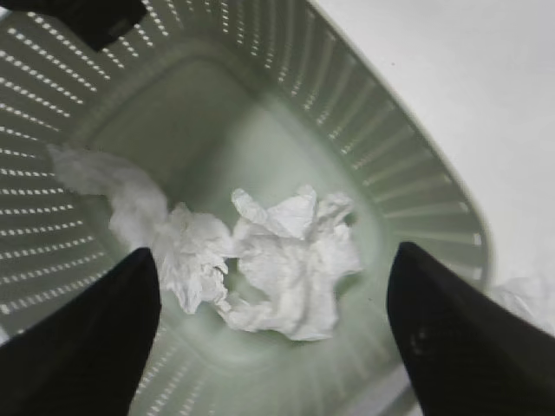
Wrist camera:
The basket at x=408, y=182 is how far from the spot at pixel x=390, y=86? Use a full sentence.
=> Measured in 3D, the distance from the spot at pixel x=390, y=86 to the basket at x=408, y=182 is 7.0cm.
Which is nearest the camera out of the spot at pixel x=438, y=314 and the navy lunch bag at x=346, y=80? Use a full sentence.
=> I can't find the navy lunch bag in this picture.
